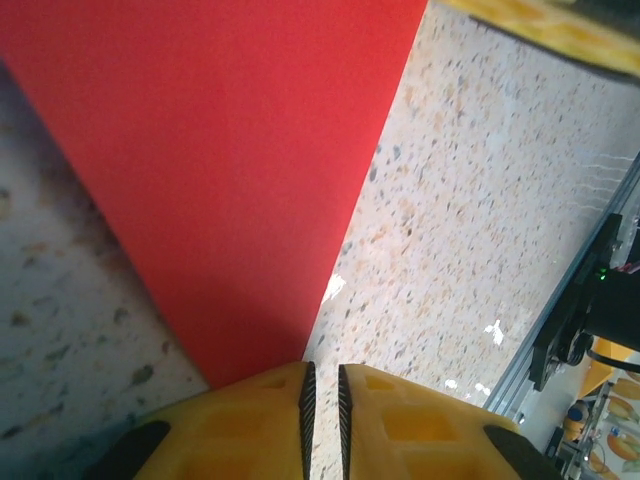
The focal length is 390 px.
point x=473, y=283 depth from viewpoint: 16 cm
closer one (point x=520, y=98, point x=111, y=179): Point x=111, y=179
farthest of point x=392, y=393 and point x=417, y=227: Point x=417, y=227
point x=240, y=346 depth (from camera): 8 cm
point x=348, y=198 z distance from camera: 9 cm
